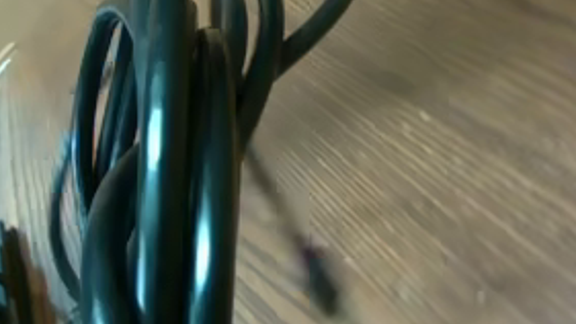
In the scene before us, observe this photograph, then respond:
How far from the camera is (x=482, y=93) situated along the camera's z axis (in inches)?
13.04

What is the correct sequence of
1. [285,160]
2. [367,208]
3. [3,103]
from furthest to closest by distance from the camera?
[3,103] > [285,160] > [367,208]

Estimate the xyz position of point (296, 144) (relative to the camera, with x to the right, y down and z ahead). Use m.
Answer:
(0.003, -0.011, 0.400)

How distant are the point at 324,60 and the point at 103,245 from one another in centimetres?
36.1

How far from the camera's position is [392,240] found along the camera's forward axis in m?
0.32

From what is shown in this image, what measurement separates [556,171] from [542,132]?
21mm

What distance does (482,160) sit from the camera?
0.31m

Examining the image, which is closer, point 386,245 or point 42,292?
point 386,245

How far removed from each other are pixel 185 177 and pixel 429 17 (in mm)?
330

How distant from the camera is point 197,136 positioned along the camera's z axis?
0.249 ft

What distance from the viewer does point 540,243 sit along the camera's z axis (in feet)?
0.91

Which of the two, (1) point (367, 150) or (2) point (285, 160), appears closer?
(1) point (367, 150)

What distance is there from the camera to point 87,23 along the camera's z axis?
76.1cm

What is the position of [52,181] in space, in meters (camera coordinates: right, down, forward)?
(-0.218, 0.019, 0.596)

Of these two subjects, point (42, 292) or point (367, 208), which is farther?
point (42, 292)

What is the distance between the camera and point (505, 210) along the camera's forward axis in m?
0.29

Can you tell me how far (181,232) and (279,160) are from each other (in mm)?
330

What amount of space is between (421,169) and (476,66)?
0.192 ft

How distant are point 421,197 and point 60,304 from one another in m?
0.28

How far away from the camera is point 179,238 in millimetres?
72

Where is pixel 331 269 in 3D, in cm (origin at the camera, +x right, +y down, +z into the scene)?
(1.9, 5.1, 33.5)

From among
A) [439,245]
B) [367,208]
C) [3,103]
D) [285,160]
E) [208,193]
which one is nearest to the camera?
[208,193]

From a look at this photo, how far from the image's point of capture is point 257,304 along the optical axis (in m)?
0.35
